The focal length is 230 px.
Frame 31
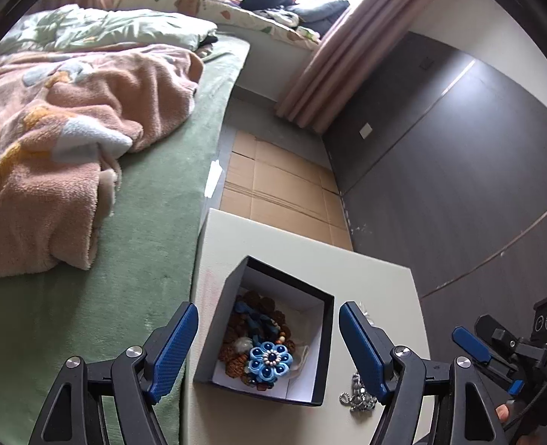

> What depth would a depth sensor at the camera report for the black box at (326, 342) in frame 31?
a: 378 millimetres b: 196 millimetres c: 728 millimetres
b
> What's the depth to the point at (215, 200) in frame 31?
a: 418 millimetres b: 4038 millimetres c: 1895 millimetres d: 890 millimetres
d
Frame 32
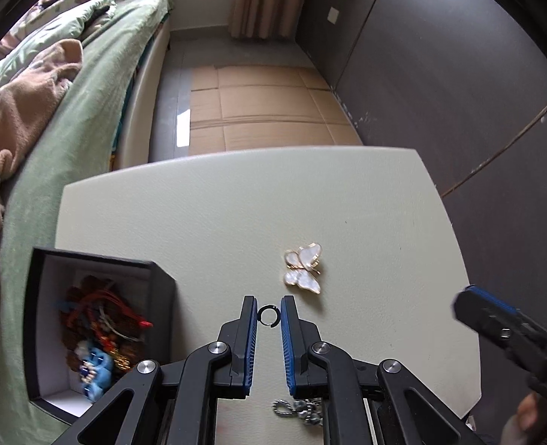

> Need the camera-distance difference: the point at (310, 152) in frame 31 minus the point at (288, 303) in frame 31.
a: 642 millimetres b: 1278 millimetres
b
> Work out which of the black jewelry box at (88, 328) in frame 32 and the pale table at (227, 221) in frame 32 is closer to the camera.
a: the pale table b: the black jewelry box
b
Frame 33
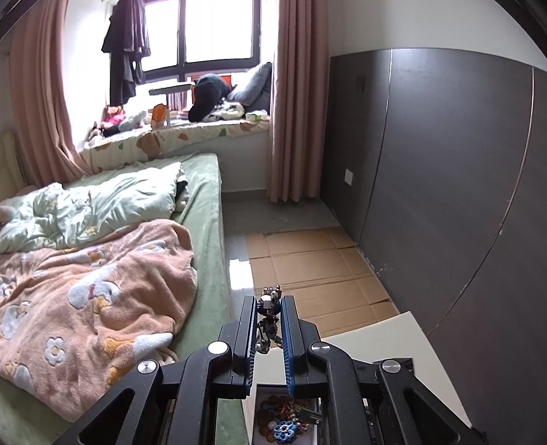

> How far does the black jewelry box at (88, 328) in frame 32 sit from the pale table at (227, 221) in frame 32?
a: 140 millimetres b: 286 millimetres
a
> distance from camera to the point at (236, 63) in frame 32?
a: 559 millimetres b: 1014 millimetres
b
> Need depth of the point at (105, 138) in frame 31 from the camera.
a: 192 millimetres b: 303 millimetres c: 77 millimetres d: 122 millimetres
a
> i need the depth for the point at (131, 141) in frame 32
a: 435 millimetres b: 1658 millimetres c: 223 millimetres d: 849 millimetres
a
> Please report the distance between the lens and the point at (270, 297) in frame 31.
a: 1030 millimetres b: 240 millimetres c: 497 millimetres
b
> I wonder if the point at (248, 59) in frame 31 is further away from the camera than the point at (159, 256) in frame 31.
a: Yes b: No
a
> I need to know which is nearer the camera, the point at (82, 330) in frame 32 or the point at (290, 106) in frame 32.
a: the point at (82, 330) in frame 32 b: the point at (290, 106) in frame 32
a
